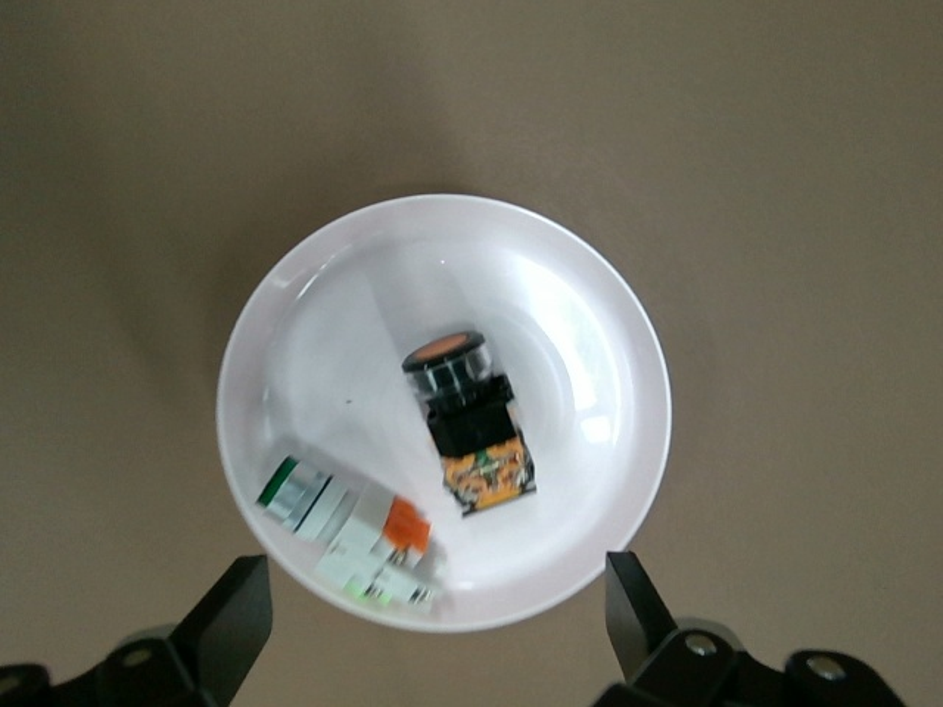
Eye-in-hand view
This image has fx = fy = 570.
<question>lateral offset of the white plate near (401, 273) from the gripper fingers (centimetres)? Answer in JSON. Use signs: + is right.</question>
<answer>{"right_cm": -1.8}</answer>
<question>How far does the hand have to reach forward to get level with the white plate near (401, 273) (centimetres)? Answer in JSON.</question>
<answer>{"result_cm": 8.0}</answer>
